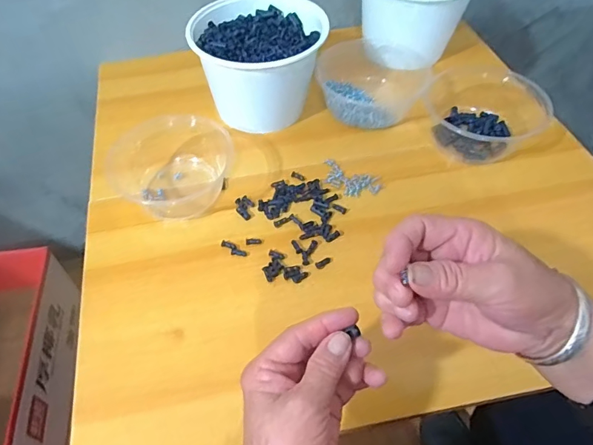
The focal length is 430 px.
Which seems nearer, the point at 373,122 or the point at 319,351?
the point at 319,351

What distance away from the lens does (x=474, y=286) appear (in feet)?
0.81

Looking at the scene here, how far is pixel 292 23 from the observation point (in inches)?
21.31

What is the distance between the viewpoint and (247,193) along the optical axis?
19.29 inches

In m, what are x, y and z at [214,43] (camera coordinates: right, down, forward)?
(-0.097, -0.208, 0.498)

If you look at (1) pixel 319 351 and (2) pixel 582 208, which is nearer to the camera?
(1) pixel 319 351

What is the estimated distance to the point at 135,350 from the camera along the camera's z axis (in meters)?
0.37

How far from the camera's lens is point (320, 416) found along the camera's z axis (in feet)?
0.78

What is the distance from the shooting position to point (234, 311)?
1.328 feet

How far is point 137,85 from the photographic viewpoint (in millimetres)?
620

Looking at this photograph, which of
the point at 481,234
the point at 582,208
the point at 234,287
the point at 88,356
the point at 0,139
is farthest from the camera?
the point at 0,139

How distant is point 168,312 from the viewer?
0.40 metres

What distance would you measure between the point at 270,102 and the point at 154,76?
23.7 centimetres

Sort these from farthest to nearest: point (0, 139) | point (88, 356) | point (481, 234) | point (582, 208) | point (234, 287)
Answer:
1. point (0, 139)
2. point (582, 208)
3. point (234, 287)
4. point (88, 356)
5. point (481, 234)

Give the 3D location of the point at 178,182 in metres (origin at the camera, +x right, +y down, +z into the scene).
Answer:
(-0.140, -0.047, 0.499)

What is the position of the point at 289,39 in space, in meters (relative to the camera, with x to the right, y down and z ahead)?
(-0.010, -0.223, 0.530)

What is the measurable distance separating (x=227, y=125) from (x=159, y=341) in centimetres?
29.5

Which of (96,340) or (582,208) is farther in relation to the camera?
(582,208)

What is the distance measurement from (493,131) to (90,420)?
518 mm

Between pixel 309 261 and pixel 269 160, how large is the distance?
0.15 m

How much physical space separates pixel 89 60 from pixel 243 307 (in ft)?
1.56

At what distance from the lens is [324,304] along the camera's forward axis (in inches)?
16.37

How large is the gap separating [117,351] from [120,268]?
83 millimetres
